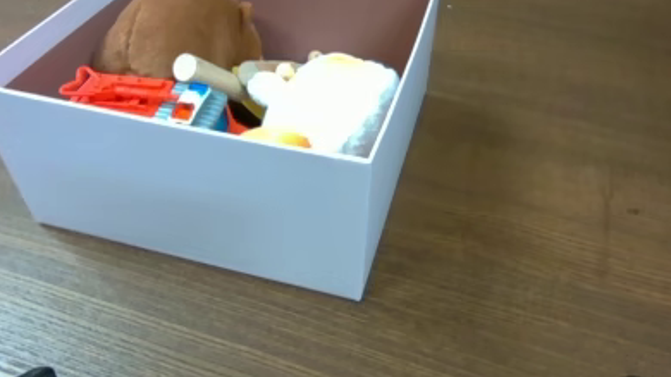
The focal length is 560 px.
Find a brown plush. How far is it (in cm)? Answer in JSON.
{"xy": [184, 16], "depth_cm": 32.2}
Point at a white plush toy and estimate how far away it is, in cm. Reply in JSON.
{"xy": [326, 105], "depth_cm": 28.5}
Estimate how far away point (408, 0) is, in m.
0.363
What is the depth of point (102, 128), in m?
0.241
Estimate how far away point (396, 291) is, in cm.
28.7
